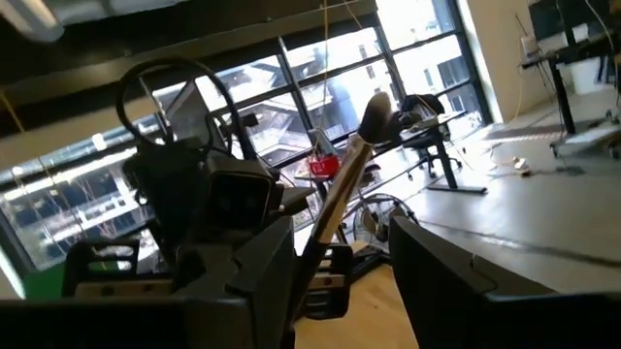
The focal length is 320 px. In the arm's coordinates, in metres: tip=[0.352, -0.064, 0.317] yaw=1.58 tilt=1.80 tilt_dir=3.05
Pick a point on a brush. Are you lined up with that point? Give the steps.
Brush: at (335, 218)
Where the gripper would land if lowered vertically: (346, 228)
Offset right in the picture ≈ -0.002 m
Offset up in the picture ≈ -0.001 m
Picture right, in the arm's axes = (cos(yaw), sin(yaw)) = (cos(1.58), sin(1.58)) = (-0.009, 1.000)
Picture up, in the arm's axes = (-sin(yaw), cos(yaw)) = (-1.000, -0.009)
Move = offset right * picture right + offset up * picture up = -0.002 * (-0.009, 1.000) + (-0.001) * (-1.000, -0.009) = (0.001, -0.002) m
New position = tip + move = (0.352, -0.064) + (0.001, -0.002) = (0.353, -0.066) m
Length of the move = sqrt(0.001^2 + (-0.002)^2) = 0.002 m
Lined up (within 0.02 m)? 0.002 < 0.02, so yes
